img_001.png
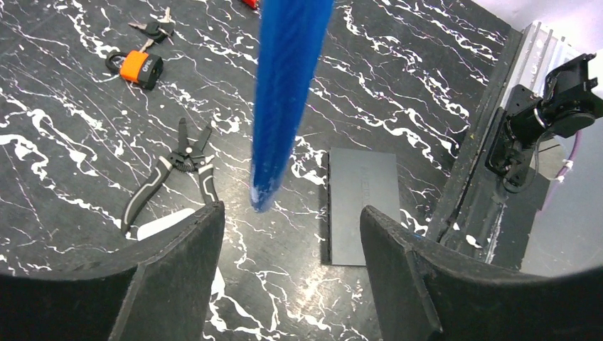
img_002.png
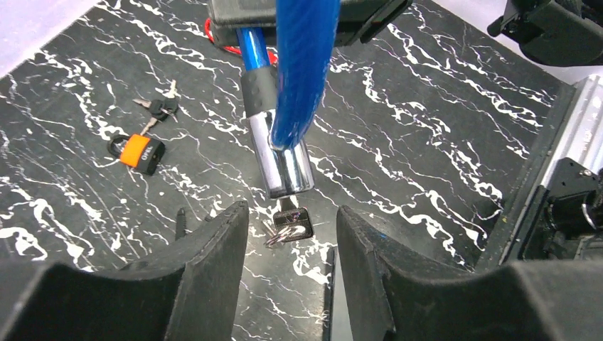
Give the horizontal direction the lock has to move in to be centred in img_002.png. right
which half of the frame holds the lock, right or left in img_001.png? left
